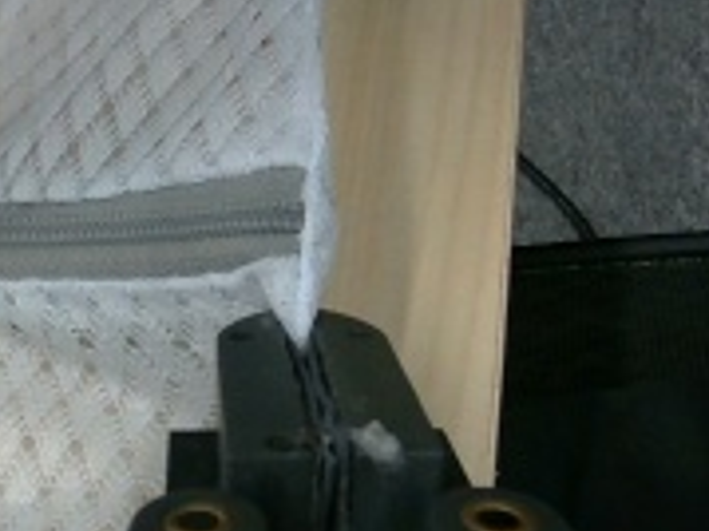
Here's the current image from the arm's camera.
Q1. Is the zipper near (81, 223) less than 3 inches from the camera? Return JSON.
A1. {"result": false}

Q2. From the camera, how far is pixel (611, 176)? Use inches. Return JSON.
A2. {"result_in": 32.1}

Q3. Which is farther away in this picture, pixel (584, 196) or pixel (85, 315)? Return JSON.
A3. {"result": "pixel (584, 196)"}

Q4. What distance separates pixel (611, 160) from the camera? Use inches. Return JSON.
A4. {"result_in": 32.4}

